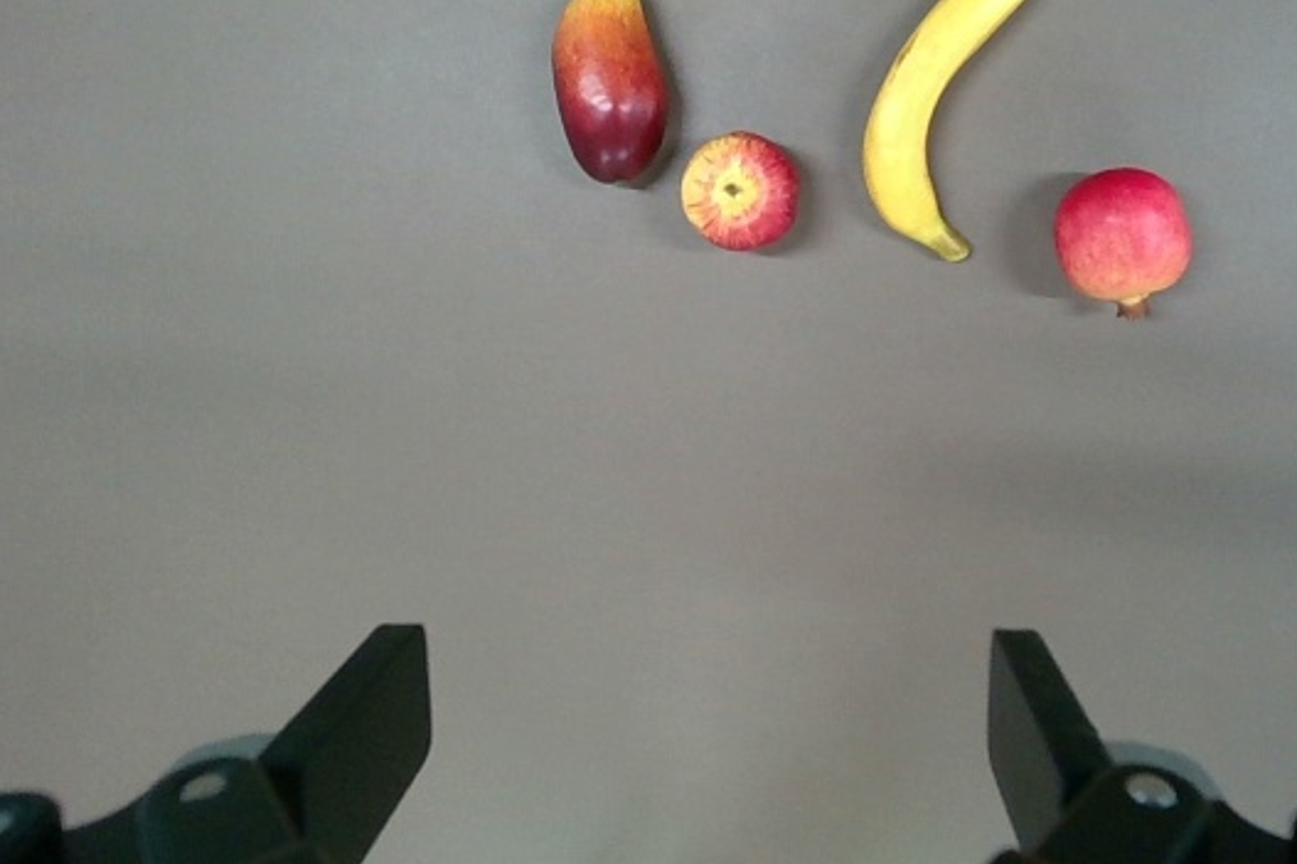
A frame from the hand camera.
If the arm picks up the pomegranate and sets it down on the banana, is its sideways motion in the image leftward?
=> Yes.
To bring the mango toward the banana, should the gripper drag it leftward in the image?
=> No.
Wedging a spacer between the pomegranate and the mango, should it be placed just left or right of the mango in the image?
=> Right.
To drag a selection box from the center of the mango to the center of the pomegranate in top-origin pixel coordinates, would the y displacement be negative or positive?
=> Positive.
